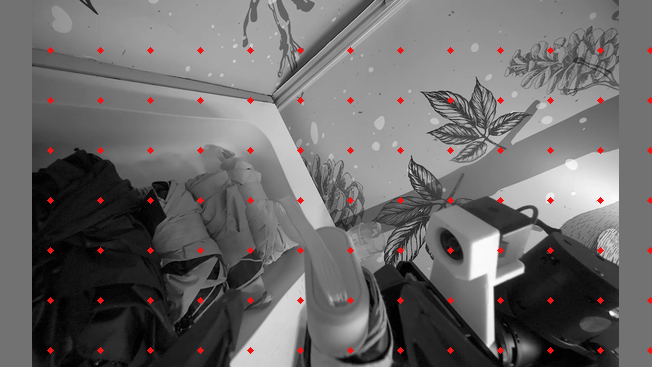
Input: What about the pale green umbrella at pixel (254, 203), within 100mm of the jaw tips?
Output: No
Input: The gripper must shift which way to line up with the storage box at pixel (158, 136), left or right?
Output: left
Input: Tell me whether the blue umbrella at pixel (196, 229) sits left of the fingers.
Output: Yes
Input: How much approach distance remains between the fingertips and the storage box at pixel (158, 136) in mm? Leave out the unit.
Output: 198
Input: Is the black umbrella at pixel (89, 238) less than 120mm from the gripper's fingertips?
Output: No
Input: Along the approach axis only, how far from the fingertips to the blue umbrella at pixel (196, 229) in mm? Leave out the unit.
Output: 120
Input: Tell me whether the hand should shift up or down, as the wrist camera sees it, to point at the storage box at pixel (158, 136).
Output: up
